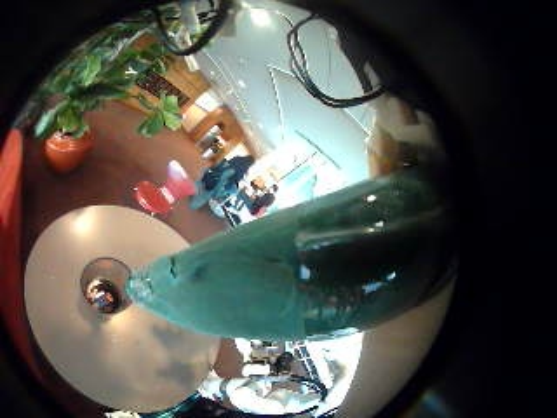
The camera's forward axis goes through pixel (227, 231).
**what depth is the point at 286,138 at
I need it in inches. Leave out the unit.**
134.1

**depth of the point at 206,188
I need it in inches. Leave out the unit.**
101.9

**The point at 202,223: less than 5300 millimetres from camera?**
Yes.

